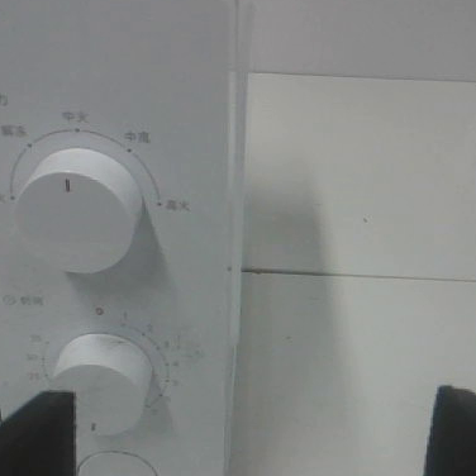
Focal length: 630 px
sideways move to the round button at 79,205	0.051 m to the left
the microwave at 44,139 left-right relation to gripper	left
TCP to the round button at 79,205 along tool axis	0.088 m
